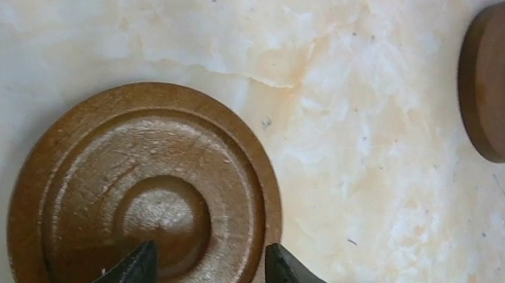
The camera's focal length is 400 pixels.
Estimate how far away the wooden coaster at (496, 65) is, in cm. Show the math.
Physical span ≈ 9.9 cm
Opposite edges: (495, 5), (495, 161)
Span in the image = 161 - 5 = 156 px
Depth = focal length · physical span / span in the image = 400 · 9.9 / 156 = 25.4 cm
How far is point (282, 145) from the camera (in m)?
0.19
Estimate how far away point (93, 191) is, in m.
0.14
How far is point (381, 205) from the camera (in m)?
0.23
